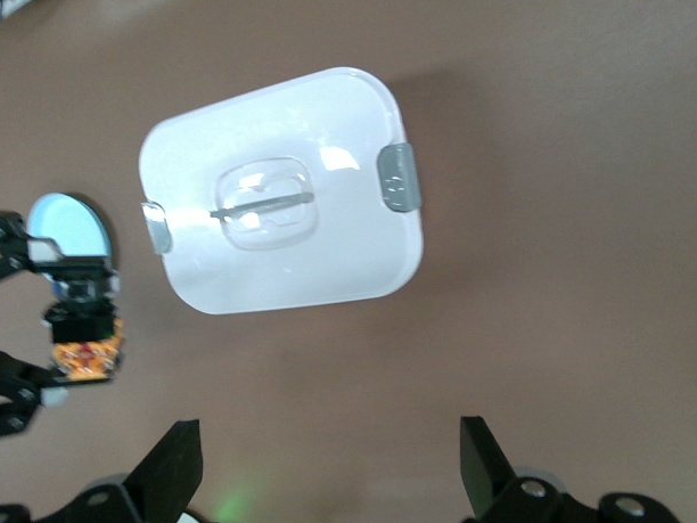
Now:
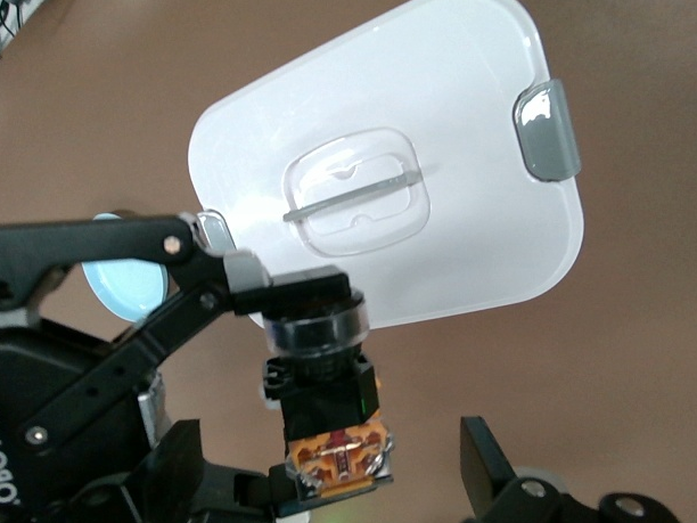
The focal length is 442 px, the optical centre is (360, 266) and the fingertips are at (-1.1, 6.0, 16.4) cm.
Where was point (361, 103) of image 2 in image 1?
[276, 138]
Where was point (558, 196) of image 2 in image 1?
[402, 223]
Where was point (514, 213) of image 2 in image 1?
[373, 231]
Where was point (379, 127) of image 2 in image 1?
[287, 157]
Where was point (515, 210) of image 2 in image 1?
[374, 229]
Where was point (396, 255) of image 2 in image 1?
[291, 253]
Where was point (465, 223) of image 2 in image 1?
[340, 235]
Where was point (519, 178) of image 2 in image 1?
[378, 207]
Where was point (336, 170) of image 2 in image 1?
[254, 184]
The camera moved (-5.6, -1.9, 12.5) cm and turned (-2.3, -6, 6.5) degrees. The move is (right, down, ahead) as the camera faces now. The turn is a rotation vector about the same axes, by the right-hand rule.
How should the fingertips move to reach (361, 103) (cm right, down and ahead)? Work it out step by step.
Same point in image 1: (276, 138)
Lens distortion: small
Without the rotation = (276, 138) rotated by (2.3, 6, -6.5) degrees = (308, 129)
Parallax in x = 308 − 361 = -53 px
Pixels from centre = 308 − 360 = -52 px
Depth = (focal length × move right − pixels from centre × move ahead) ÷ parallax = (442 × (-5.6) − (-52) × 12.5) ÷ (-53) = (-2475.2 − (-650)) ÷ (-53) = -1825.2 ÷ (-53) = 34.4 cm
Right of the camera = (x − centre x) × depth ÷ focal length = (361 − 360) × 34.4 ÷ 442 = 0.1 cm
Down from the camera = (y − centre y) × depth ÷ focal length = (103 − 266) × 34.4 ÷ 442 = -12.7 cm
Offset = (right, down, depth) − fingertips = (0.1, -12.7, 34.4) − (-1.1, 6.0, 16.4) = (1.2, -18.7, 18.0) cm
Would closing now pinch that exact spot? no
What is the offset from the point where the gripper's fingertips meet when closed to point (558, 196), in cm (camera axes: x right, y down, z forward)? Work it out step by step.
Same point in image 1: (402, 223)
Lens distortion: small
Without the rotation = (402, 223) rotated by (2.3, 6, -6.5) degrees = (443, 197)
Parallax in x = 443 − 558 = -115 px
Pixels from centre = 443 − 360 = 83 px
Depth = (focal length × move right − pixels from centre × move ahead) ÷ parallax = (442 × (-5.6) − 83 × 12.5) ÷ (-115) = (-2475.2 − 1037.5) ÷ (-115) = -3512.7 ÷ (-115) = 30.5 cm
Right of the camera = (x − centre x) × depth ÷ focal length = (558 − 360) × 30.5 ÷ 442 = 13.7 cm
Down from the camera = (y − centre y) × depth ÷ focal length = (196 − 266) × 30.5 ÷ 442 = -4.8 cm
Offset = (right, down, depth) − fingertips = (13.7, -4.8, 30.5) − (-1.1, 6.0, 16.4) = (14.8, -10.8, 14.1) cm
Would closing now pinch that exact spot? no
